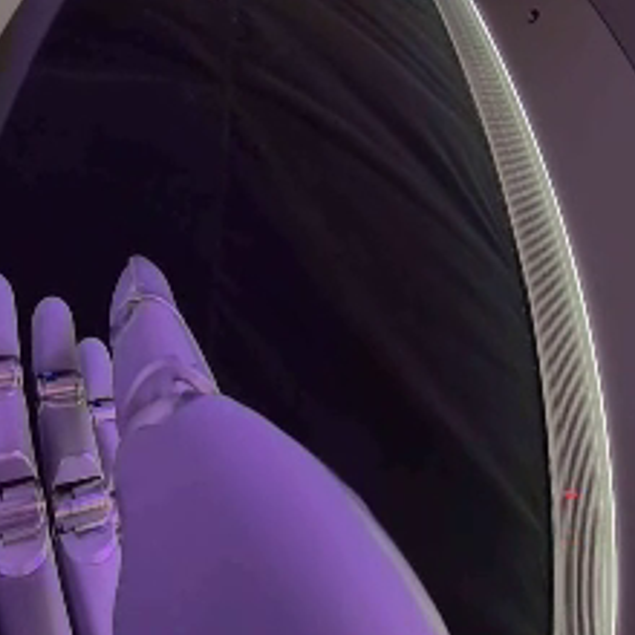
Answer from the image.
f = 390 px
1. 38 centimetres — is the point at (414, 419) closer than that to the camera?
No.
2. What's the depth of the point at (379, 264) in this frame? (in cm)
About 99.3 centimetres.
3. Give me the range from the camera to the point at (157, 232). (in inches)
About 25.6 inches.
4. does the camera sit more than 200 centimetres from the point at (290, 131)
No.
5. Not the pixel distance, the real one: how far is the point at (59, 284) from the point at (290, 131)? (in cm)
About 64.6 centimetres.
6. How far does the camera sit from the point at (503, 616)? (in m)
About 0.925 metres.
